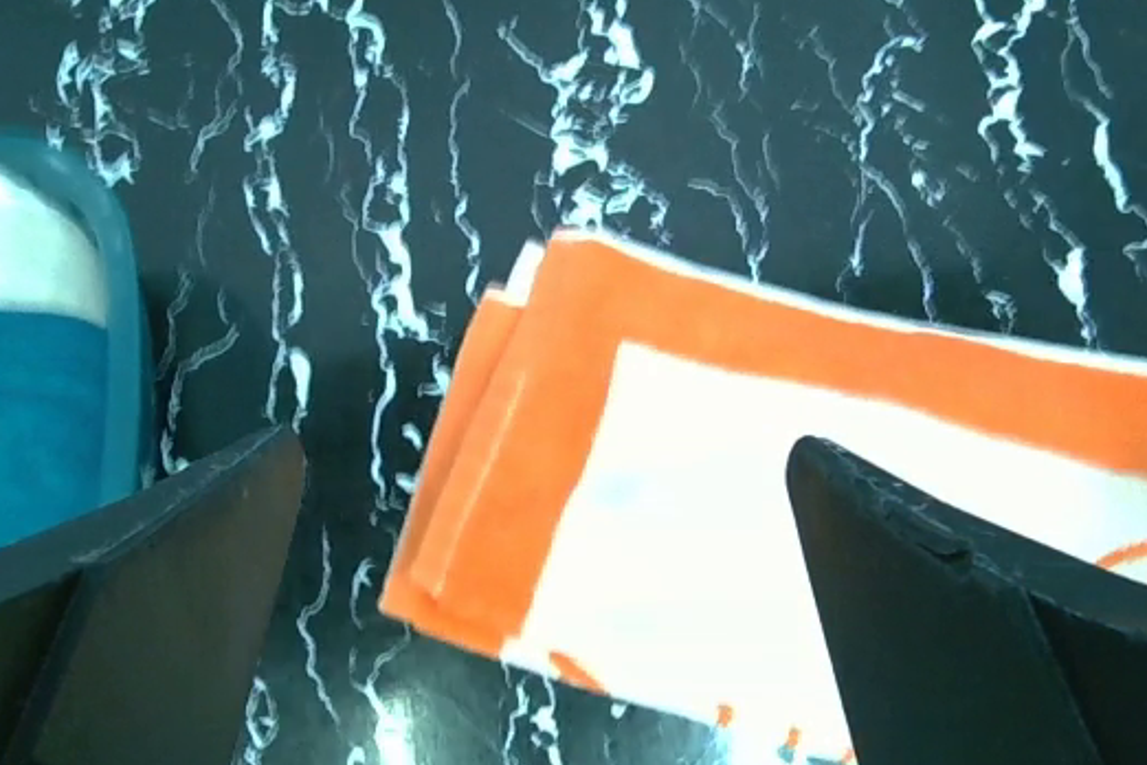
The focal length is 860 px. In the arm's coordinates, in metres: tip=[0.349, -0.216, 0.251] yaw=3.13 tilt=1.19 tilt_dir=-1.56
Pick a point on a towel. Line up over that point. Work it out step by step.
Towel: at (598, 541)
Going straight down, the gripper lands at: (576, 567)
Error right in the image ≈ 0.010 m
Error up in the image ≈ 0.010 m
Image right, in the arm's axes = (cos(yaw), sin(yaw)) = (cos(3.13), sin(3.13)) = (-1.000, 0.012)
Image up, in the arm's axes = (-sin(yaw), cos(yaw)) = (-0.012, -1.000)
Move = error right · image right + error up · image up = 0.010 · (-1.000, 0.012) + 0.010 · (-0.012, -1.000) = (-0.010, -0.010) m
New position = tip + move = (0.349, -0.216) + (-0.010, -0.010) = (0.339, -0.226) m
Length of the move = √((-0.010)² + (-0.010)²) = 0.014 m
Lined up already (within 0.02 m)? 0.014 < 0.02, so yes
